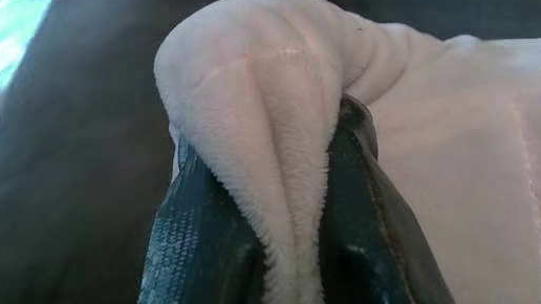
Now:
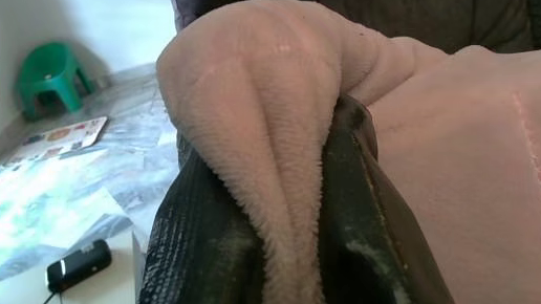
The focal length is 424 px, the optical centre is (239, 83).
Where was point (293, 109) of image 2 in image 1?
moved
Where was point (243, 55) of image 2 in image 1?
moved
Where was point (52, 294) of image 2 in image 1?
out of view
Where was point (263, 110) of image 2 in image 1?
moved
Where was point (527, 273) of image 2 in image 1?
moved
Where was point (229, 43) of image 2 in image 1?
moved
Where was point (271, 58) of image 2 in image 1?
moved
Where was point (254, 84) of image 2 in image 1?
moved
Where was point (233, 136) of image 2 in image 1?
moved
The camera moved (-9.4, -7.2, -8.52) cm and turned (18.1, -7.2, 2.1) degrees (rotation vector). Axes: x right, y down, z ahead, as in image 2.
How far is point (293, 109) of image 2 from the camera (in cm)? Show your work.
Same point in image 1: it moved, so can't triangulate
Estimated depth ≈ 6.4 cm
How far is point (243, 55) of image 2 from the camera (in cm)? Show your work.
Same point in image 1: it moved, so can't triangulate
Estimated depth ≈ 6.8 cm
